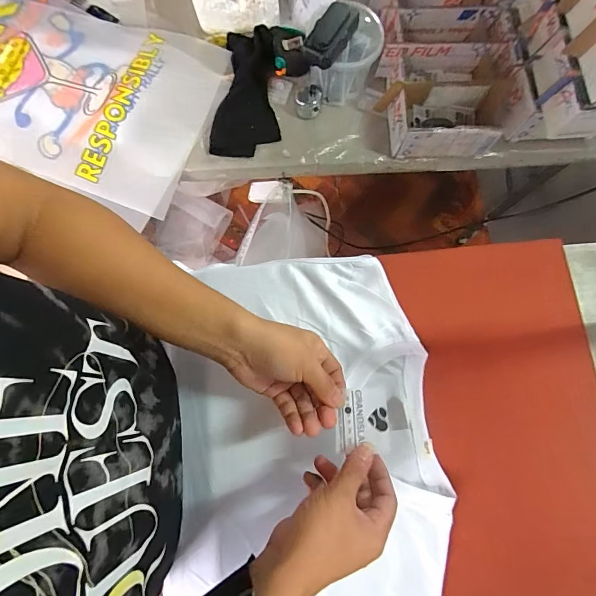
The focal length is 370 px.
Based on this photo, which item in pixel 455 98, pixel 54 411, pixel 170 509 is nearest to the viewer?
pixel 54 411

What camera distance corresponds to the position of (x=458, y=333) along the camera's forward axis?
451 mm

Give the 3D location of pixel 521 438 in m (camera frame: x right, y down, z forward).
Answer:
(0.252, 0.159, 0.421)

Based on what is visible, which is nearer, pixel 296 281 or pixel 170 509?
pixel 170 509

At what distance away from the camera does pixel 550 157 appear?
0.669m

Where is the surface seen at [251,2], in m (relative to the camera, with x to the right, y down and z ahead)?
(-0.078, -0.502, 0.633)

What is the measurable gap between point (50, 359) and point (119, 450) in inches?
4.06

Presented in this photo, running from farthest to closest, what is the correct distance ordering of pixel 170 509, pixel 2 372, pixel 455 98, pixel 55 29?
pixel 55 29, pixel 455 98, pixel 170 509, pixel 2 372

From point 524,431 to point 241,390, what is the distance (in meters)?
0.324

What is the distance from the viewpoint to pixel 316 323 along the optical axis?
1.464 ft

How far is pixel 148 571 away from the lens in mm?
294

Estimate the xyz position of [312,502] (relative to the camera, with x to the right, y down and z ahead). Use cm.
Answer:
(1.1, 16.7, 30.5)

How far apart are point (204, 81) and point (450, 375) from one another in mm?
609

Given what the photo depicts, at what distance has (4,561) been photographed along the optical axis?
0.562 ft

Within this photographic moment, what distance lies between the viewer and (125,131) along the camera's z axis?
1.997 ft

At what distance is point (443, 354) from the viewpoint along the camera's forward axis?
446 mm

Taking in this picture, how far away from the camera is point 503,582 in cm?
38.0

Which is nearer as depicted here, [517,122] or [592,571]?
[592,571]

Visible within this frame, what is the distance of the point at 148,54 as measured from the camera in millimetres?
642

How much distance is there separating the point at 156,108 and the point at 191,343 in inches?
18.54

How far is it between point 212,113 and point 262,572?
2.109 ft

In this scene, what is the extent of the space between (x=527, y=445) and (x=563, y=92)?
48.4cm
